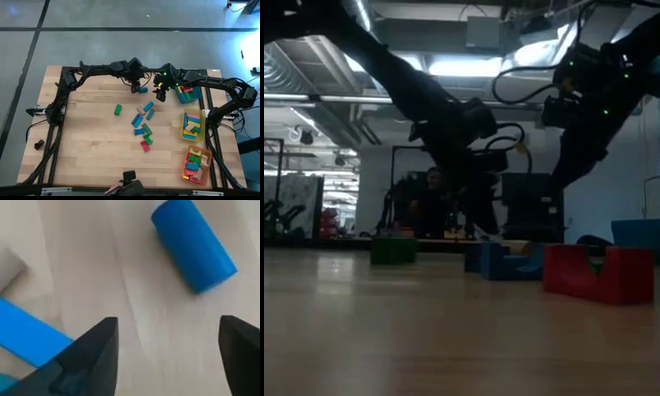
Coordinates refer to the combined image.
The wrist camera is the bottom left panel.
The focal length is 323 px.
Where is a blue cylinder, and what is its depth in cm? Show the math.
Location: (192, 244)
Endpoints: (165, 202), (217, 285)
Size in pixels = √((217 − 165)² + (285 − 202)²) = 98 px
True size ≈ 6.3 cm
Distance = focal length × true size ÷ size in pixels = 323 × 6.3 ÷ 98 = 20.8 cm
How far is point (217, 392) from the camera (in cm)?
20.0
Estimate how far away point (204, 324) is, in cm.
21.2
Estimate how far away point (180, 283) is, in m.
0.220
